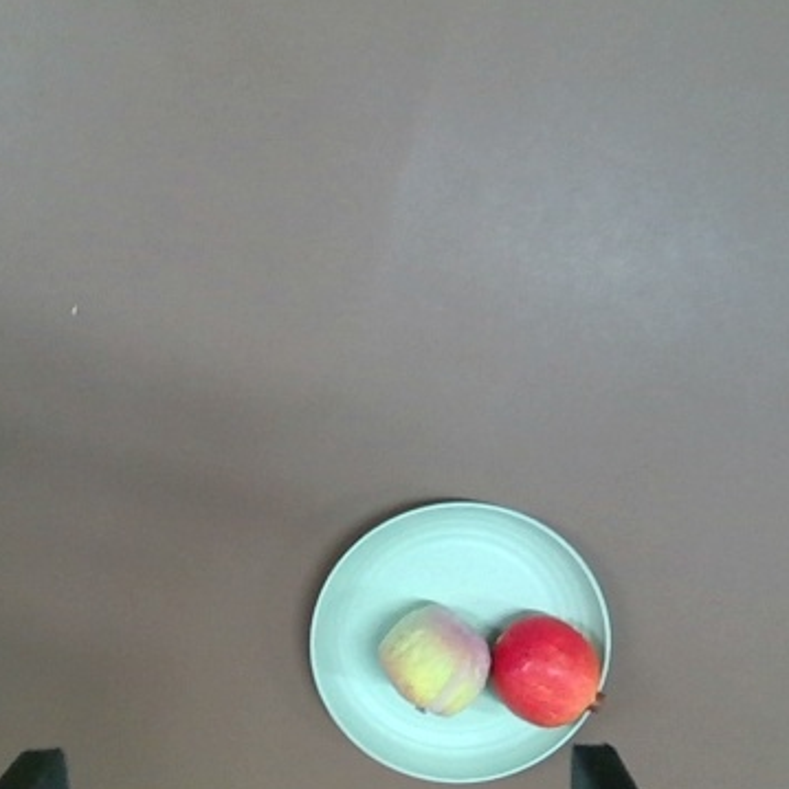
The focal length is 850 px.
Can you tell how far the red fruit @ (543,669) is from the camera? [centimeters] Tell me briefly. The red fruit @ (543,669) appears at a camera distance of 59.0 centimeters.
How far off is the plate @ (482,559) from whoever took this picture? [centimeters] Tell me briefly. Looking through the camera, the plate @ (482,559) is about 64.4 centimeters away.
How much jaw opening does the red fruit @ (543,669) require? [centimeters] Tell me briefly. To fit around the red fruit @ (543,669), the fingers should spread 7.8 centimeters.
